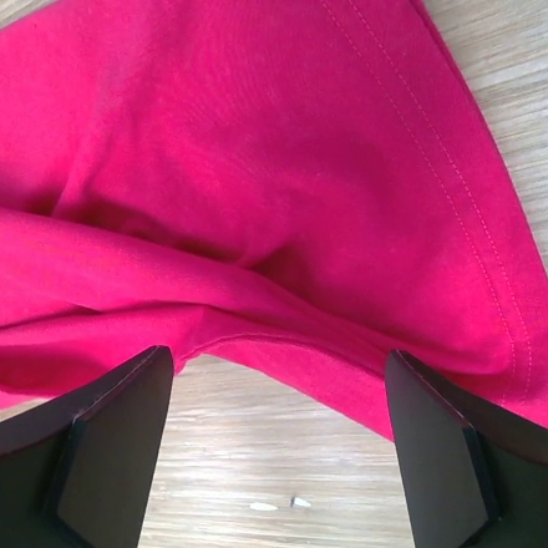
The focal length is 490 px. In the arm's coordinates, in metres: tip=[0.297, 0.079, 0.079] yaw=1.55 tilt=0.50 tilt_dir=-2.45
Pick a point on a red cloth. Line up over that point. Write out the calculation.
Red cloth: pixel (264, 186)
Going straight down, the gripper lands at: (326, 278)
Gap right in the picture ≈ -0.025 m
Gap up in the picture ≈ 0.035 m
Picture right, in the arm's axes = (cos(yaw), sin(yaw)) = (cos(1.55), sin(1.55)) = (0.021, 1.000)
Picture up, in the arm's axes = (-sin(yaw), cos(yaw)) = (-1.000, 0.021)
Move = gap right * picture right + gap up * picture up = -0.025 * (0.021, 1.000) + 0.035 * (-1.000, 0.021) = (-0.036, -0.024) m
Goal = tip + move = (0.297, 0.079) + (-0.036, -0.024) = (0.261, 0.055) m
Distance to move = sqrt((-0.036)^2 + (-0.024)^2) = 0.043 m
Already lined up (within 0.02 m)? 0.043 >= 0.02, so no
